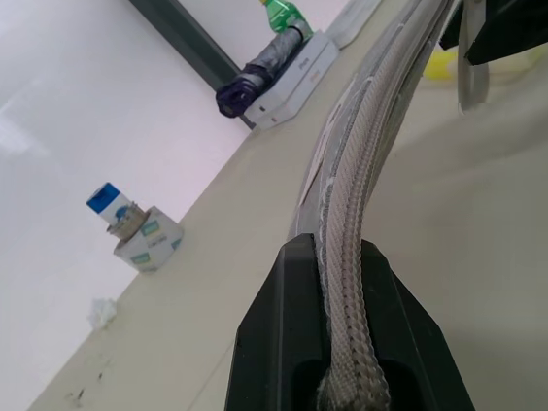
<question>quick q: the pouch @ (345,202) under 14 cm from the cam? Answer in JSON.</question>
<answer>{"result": true}</answer>
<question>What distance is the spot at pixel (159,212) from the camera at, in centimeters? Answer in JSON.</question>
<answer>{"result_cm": 58.8}</answer>
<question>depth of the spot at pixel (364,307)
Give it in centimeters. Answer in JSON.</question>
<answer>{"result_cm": 6.4}</answer>
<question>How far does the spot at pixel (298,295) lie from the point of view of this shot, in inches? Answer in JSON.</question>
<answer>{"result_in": 2.6}</answer>
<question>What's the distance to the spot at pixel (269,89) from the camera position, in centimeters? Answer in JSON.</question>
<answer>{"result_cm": 59.1}</answer>
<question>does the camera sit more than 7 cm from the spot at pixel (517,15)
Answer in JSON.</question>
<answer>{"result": true}</answer>
